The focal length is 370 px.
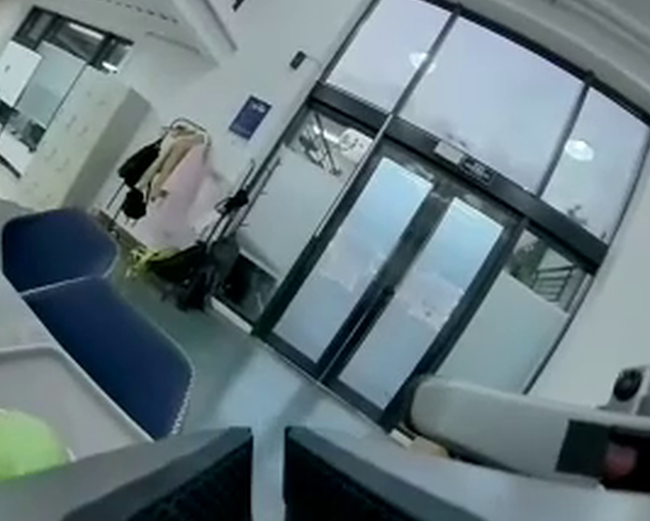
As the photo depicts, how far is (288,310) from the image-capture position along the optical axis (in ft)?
12.10

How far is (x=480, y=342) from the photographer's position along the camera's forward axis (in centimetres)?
342.9

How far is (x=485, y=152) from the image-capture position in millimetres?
3535

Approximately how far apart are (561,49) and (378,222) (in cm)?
272.9

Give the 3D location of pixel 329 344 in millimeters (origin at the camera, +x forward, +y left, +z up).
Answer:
(3611, -57, -830)

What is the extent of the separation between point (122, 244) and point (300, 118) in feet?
7.61

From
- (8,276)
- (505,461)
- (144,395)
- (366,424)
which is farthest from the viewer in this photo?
(366,424)

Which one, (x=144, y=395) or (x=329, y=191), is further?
(x=329, y=191)

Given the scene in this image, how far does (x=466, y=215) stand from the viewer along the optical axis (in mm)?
3551

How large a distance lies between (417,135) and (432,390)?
3851 mm

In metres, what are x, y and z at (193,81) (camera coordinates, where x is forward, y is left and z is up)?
(3.747, 1.441, 2.048)

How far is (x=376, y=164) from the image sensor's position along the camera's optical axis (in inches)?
145.94

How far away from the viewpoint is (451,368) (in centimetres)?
343.9

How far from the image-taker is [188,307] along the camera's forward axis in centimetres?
320.2

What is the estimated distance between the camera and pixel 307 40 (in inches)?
143.40

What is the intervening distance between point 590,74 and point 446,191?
212.6 cm

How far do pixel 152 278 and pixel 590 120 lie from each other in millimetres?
4655

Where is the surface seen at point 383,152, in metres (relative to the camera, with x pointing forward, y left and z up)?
(3.709, -0.610, 1.102)

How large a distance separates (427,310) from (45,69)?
5.71 m

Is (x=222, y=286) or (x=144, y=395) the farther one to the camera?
(x=222, y=286)

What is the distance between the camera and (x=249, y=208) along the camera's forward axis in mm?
3747

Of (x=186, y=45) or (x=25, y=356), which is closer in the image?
(x=25, y=356)

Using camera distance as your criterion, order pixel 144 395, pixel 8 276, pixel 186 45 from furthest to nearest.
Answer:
pixel 186 45
pixel 8 276
pixel 144 395
